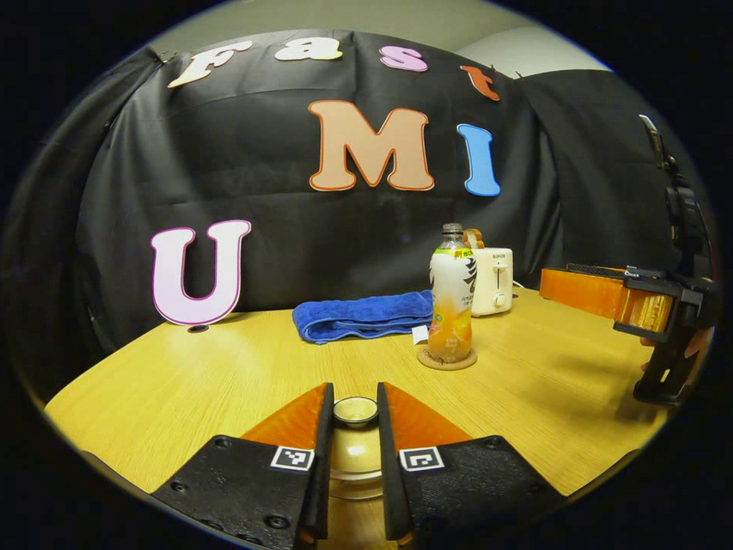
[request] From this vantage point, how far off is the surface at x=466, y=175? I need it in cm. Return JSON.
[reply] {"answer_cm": 70.6}
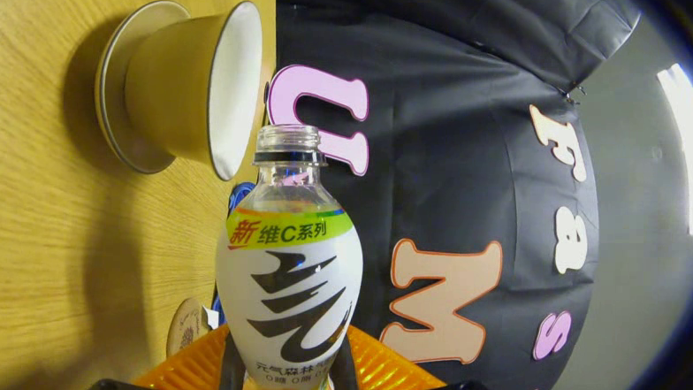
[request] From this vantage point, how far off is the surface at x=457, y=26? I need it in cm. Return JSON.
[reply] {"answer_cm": 68.3}
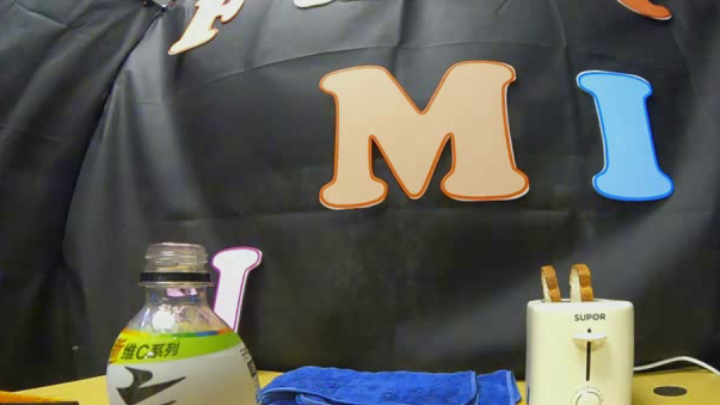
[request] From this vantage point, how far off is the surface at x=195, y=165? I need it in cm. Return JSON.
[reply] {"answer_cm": 82.2}
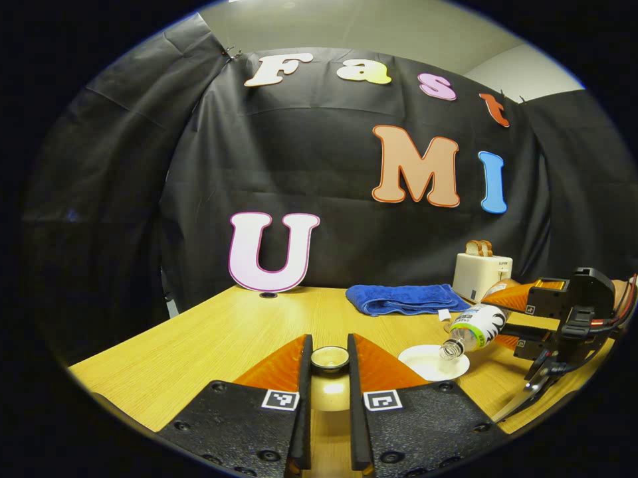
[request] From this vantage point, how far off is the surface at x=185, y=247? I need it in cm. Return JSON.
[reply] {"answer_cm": 63.8}
